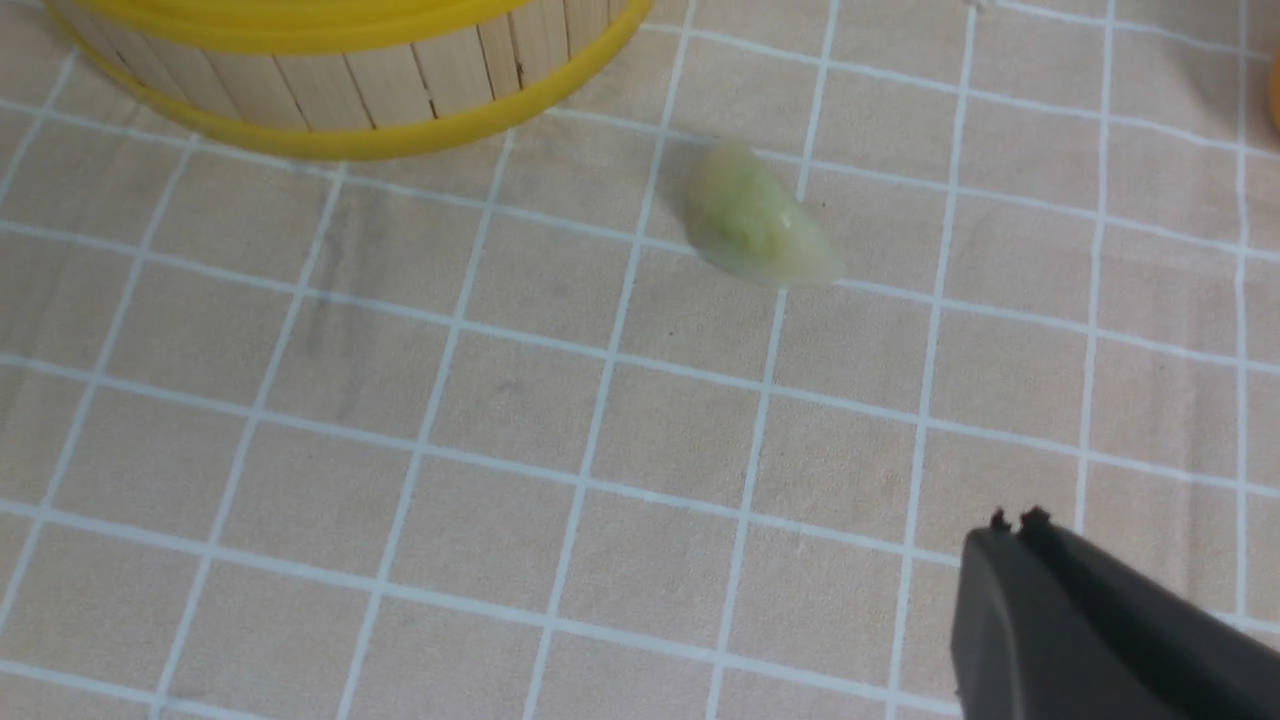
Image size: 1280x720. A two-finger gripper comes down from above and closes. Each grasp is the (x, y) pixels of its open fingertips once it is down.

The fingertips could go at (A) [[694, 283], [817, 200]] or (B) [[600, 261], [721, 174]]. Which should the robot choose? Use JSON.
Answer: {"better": "A", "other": "finger_hits_object"}

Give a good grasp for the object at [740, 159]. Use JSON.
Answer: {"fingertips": [[698, 273], [798, 188]]}

